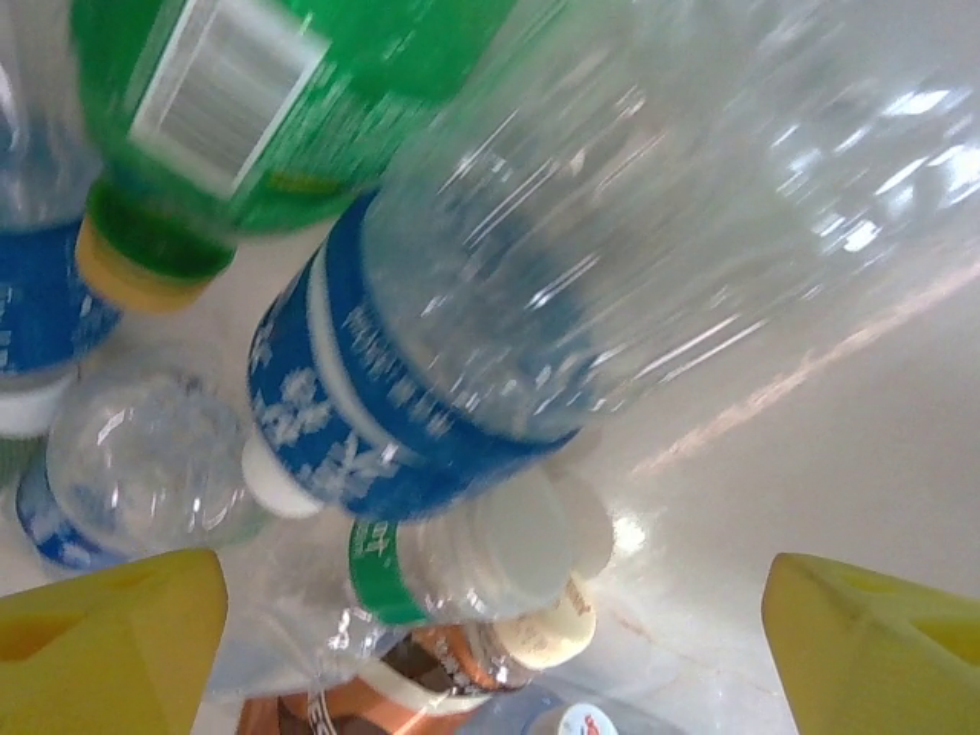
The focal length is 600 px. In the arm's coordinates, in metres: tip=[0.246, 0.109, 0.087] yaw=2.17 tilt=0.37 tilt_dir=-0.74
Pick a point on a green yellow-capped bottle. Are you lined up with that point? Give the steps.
Green yellow-capped bottle: at (291, 92)
Spot straight below the gripper: (543, 478)
Error right in the image ≈ -0.038 m
Error up in the image ≈ 0.067 m
Image right, in the arm's axes = (cos(yaw), sin(yaw)) = (cos(2.17), sin(2.17)) = (-0.564, 0.826)
Image up, in the arm's axes = (-sin(yaw), cos(yaw)) = (-0.826, -0.564)
Move = error right × image right + error up × image up = -0.038 × (-0.564, 0.826) + 0.067 × (-0.826, -0.564) = (-0.034, -0.069) m
Target = tip + move = (0.246, 0.109) + (-0.034, -0.069) = (0.212, 0.040) m
Length of the move = √((-0.034)² + (-0.069)²) = 0.077 m
Lined up (within 0.02 m)? 0.077 ≥ 0.02, so no
